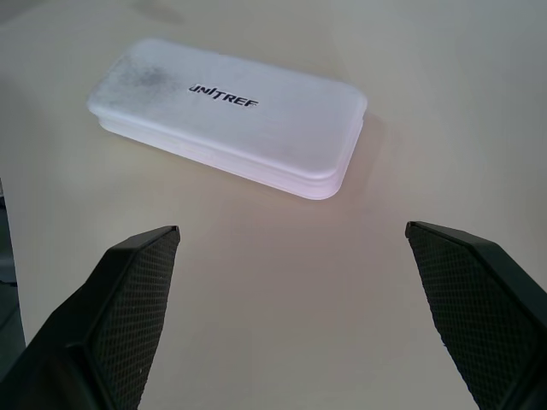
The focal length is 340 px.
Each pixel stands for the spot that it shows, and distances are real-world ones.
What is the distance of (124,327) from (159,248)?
0.03 m

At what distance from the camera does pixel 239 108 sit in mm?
209

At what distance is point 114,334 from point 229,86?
0.616ft

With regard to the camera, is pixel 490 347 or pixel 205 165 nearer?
pixel 490 347

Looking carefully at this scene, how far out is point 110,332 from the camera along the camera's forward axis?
0.195 ft

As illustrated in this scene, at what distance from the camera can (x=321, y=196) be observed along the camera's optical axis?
201mm

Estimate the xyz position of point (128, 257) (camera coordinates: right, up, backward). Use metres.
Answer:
(-0.029, -0.011, -0.070)

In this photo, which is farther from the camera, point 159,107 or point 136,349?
point 159,107

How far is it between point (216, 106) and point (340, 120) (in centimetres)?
7.7

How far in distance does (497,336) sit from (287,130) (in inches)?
6.16

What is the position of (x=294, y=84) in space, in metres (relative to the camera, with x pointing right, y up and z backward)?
(0.016, 0.077, -0.216)

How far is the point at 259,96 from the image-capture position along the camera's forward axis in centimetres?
21.3

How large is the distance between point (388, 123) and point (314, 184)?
0.08 metres

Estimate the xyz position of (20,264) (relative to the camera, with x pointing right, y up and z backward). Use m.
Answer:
(-0.155, -0.037, -0.208)

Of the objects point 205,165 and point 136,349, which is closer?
point 136,349

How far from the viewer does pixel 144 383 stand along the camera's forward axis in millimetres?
73

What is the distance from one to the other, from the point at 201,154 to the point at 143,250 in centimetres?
14.4

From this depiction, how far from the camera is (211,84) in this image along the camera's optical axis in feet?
0.72

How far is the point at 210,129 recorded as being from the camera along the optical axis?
204 millimetres

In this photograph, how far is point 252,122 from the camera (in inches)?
8.02

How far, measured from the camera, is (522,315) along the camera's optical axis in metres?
0.06
